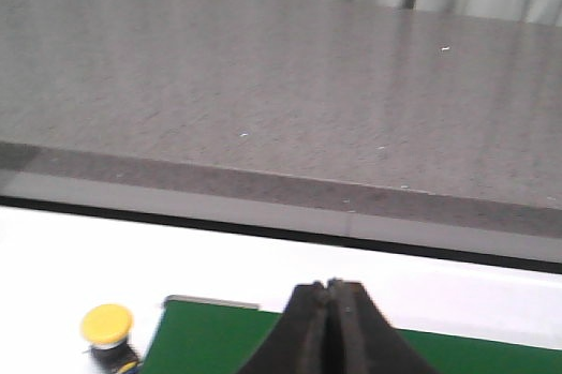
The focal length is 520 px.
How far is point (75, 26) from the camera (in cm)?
80.5
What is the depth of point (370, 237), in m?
0.605
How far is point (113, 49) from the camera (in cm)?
75.0
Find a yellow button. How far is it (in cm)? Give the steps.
Pixel: (105, 325)
Endpoints: (82, 324), (131, 324)
Span in the image = 131 − 82 = 49 px
True span ≈ 3.6 cm
Distance from the camera = focal length × true span / span in the image = 520 × 3.6 / 49 = 38.2 cm
